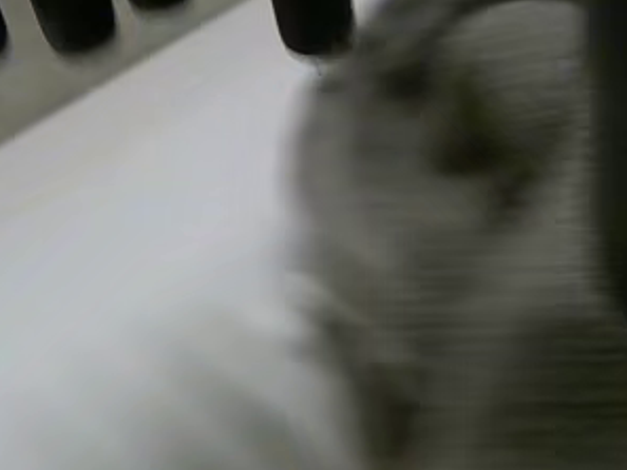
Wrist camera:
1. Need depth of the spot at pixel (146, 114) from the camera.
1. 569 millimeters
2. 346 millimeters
1.
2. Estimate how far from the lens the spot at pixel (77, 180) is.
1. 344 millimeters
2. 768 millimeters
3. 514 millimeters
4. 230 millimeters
3.
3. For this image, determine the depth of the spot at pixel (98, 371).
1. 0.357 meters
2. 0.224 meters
1.
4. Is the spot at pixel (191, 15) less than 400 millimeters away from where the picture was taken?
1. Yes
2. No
2.
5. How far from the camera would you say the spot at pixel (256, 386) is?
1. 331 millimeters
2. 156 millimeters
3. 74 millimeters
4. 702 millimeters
1.
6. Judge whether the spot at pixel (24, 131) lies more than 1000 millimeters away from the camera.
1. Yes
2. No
2.
